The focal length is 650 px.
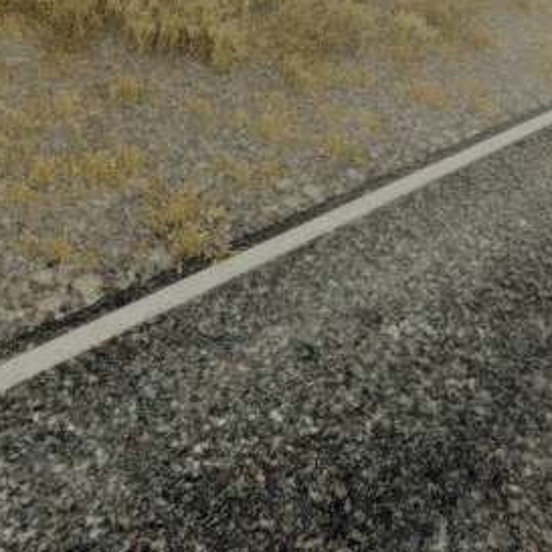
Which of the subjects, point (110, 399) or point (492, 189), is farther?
point (492, 189)

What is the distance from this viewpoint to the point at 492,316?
17.5 ft

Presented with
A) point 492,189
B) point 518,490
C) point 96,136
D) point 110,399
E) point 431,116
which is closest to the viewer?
point 110,399

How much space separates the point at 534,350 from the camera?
17.1 feet

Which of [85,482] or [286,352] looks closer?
[85,482]

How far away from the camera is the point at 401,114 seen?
7.36 metres

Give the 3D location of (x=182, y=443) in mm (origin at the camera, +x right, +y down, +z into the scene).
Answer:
(-542, 912, 3795)

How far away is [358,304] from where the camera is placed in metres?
4.95

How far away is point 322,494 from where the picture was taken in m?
3.89

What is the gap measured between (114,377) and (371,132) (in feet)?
13.7

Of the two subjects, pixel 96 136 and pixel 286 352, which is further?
pixel 96 136

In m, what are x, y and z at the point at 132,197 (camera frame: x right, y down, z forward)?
(-1.18, -0.66, 5.13)

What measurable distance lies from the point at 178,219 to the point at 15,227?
4.08ft

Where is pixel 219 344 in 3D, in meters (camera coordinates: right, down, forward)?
(-0.39, 0.42, 4.32)

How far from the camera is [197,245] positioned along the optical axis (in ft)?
15.8

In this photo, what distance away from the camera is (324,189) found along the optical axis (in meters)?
5.98

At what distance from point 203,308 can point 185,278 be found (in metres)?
0.29

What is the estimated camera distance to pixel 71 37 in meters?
5.94

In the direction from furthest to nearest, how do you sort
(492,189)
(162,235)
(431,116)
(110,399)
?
(431,116), (492,189), (162,235), (110,399)

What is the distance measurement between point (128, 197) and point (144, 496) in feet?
7.94

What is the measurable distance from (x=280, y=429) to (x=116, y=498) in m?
1.05

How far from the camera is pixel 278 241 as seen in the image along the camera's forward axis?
5154 mm

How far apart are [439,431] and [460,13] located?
6612 millimetres
